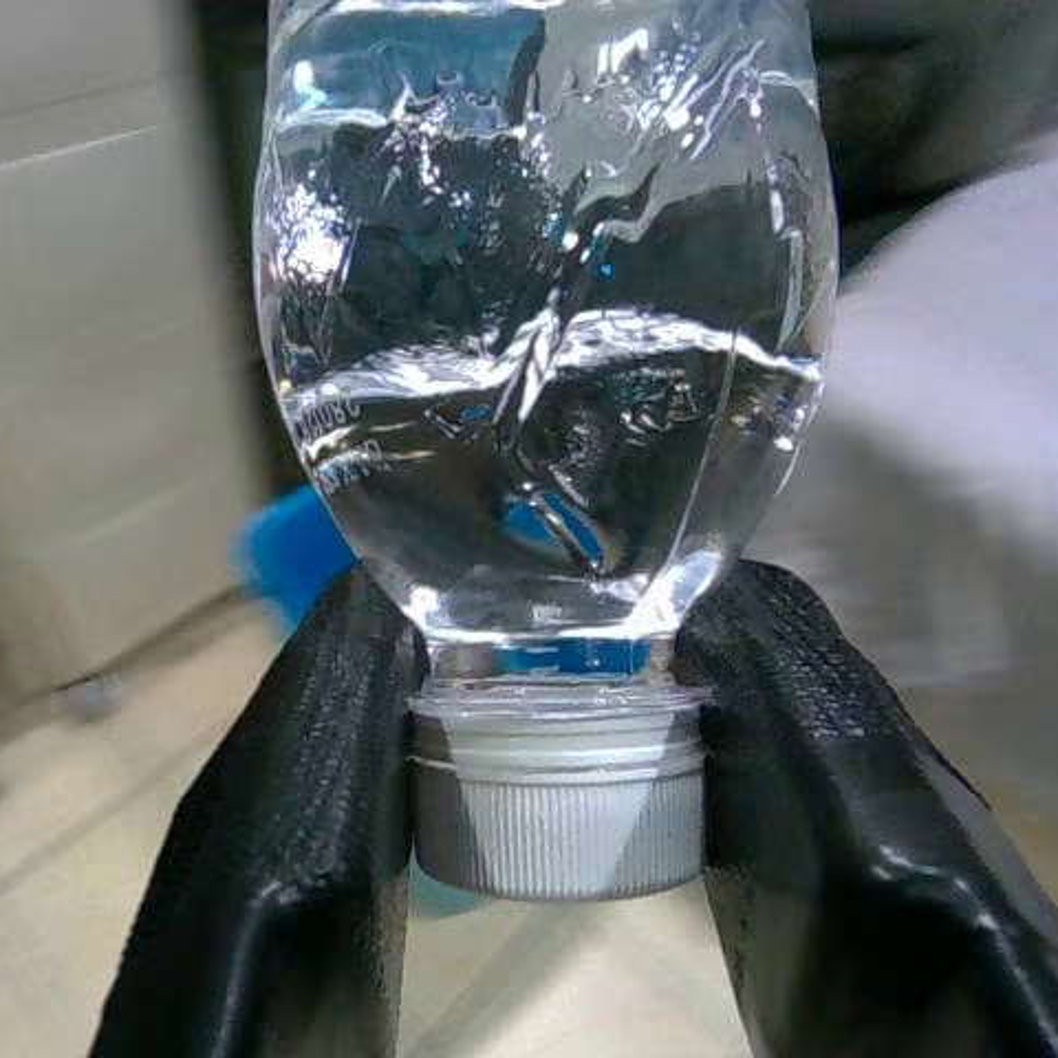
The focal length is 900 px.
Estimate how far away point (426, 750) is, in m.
0.075
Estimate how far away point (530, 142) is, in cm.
8.2
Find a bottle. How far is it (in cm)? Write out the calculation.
Location: (545, 225)
Opposite edges: (298, 449), (794, 449)
Size in the image = 794 - 298 = 496 px
Physical size ~ 4.6 cm
Depth = focal length * physical size / size in the image = 900 * 4.6 / 496 = 8.3 cm
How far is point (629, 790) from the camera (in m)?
0.072
